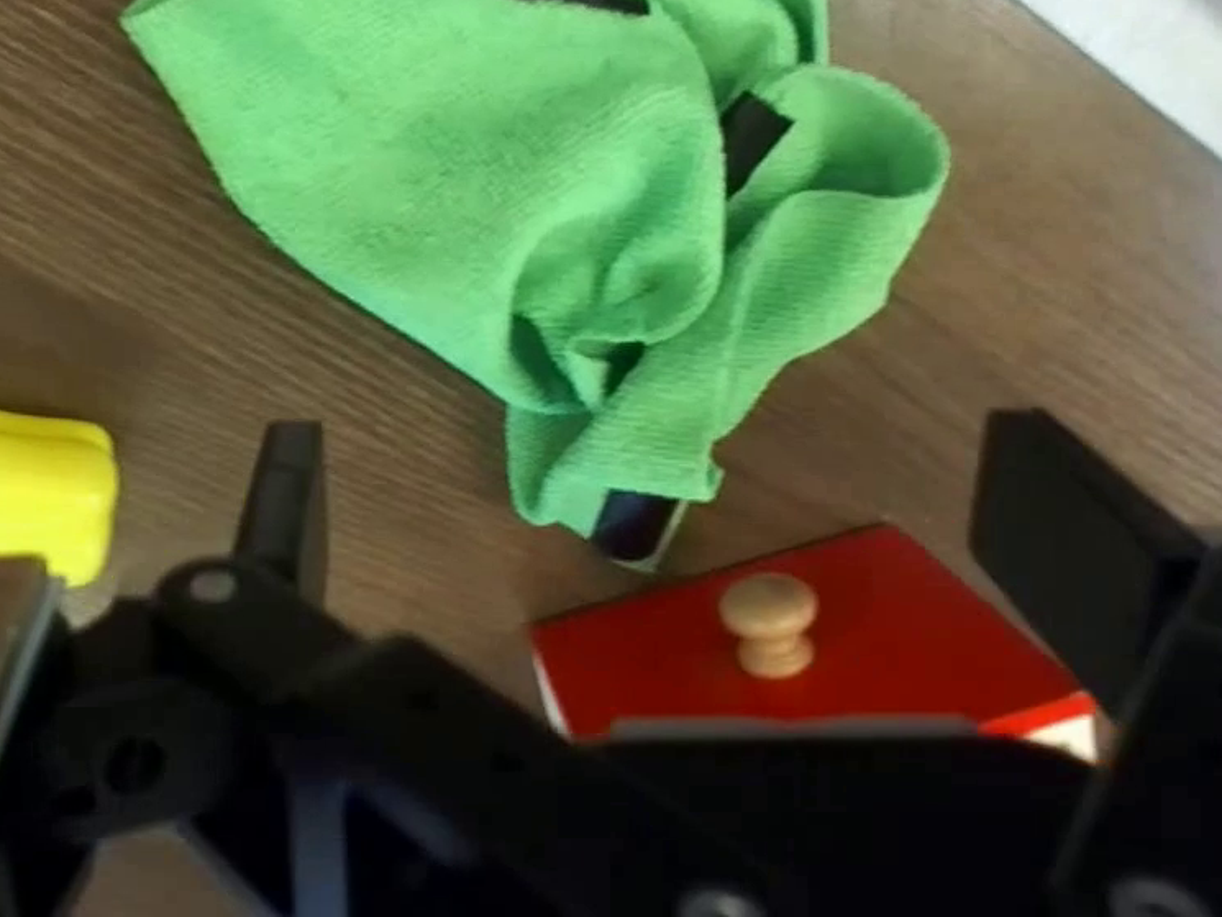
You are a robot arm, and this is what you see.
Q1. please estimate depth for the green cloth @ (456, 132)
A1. Approximately 288 mm.

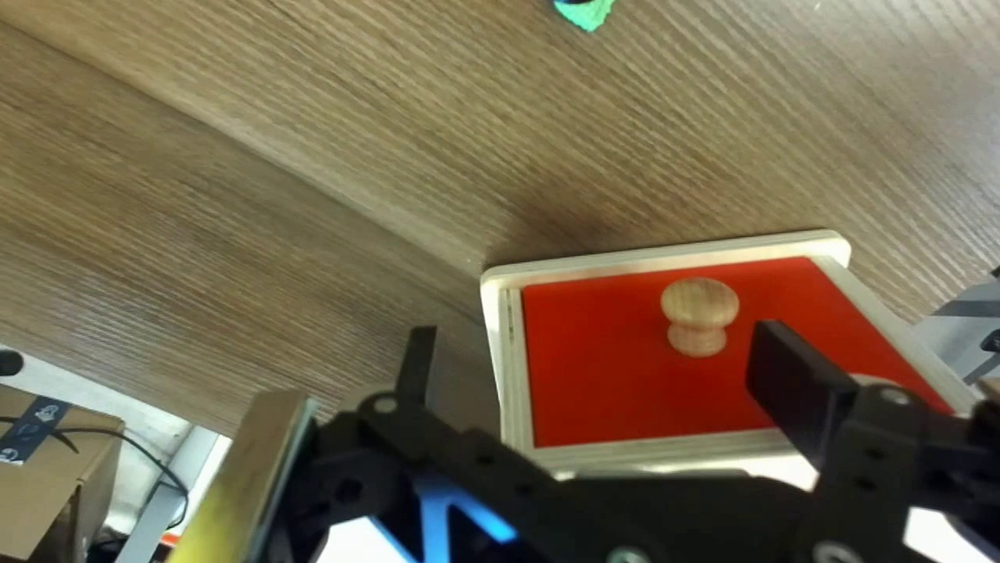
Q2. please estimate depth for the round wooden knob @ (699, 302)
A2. Approximately 196 mm.

